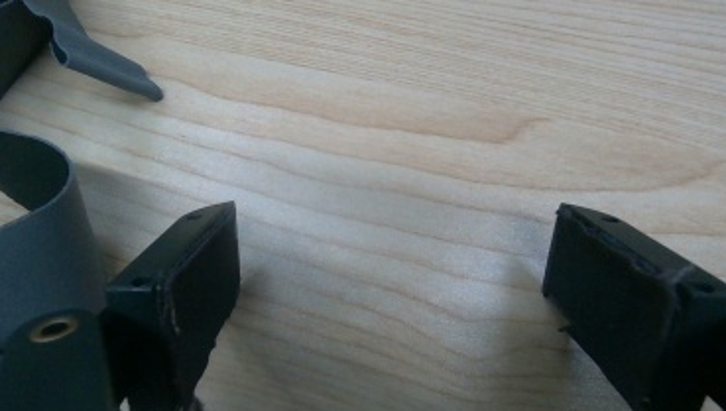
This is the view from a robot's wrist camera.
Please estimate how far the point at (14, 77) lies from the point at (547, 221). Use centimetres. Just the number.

16.7

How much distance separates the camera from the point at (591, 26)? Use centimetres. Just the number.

15.3

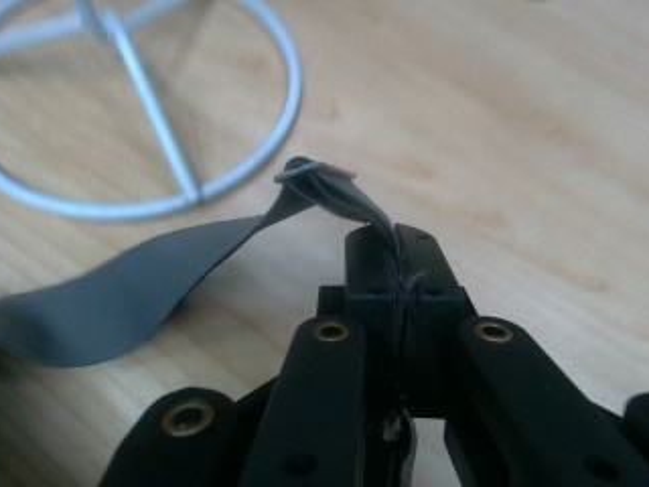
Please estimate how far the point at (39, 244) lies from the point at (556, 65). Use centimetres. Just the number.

24.7

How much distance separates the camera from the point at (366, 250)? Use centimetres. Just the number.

9.9

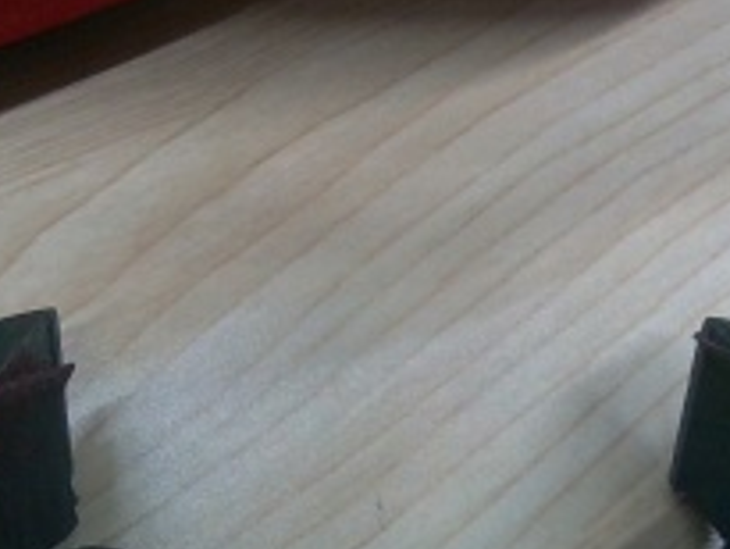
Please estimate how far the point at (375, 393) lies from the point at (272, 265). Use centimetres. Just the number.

2.5

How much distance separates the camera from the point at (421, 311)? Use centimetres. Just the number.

11.2

